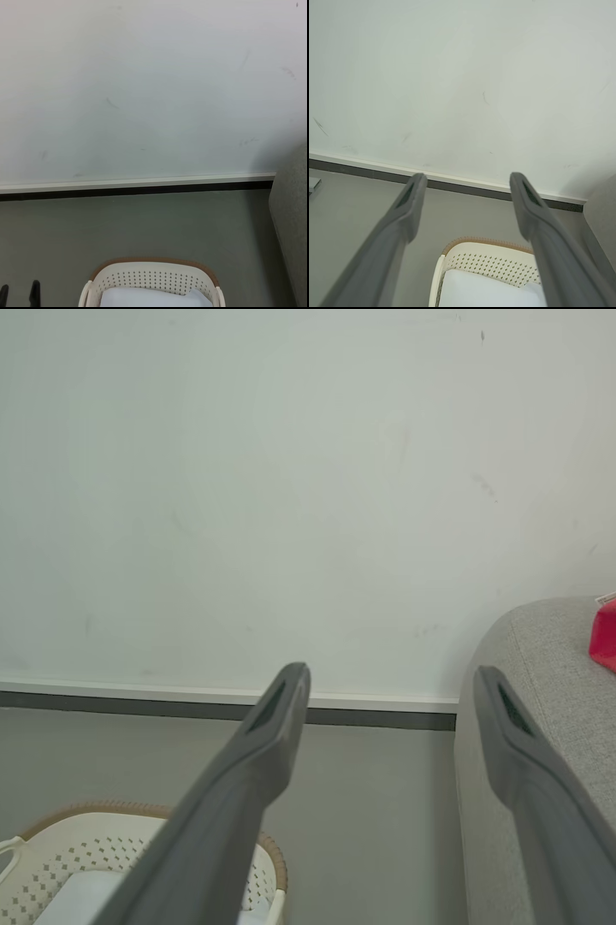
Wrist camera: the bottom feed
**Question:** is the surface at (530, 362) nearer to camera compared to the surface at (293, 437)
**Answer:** yes

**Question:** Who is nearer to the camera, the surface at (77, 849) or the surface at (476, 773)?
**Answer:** the surface at (476, 773)

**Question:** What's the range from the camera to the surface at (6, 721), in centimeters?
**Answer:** 89.3 centimetres

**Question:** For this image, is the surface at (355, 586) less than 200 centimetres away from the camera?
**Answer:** yes

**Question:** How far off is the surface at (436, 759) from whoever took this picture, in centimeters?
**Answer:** 66.9 centimetres

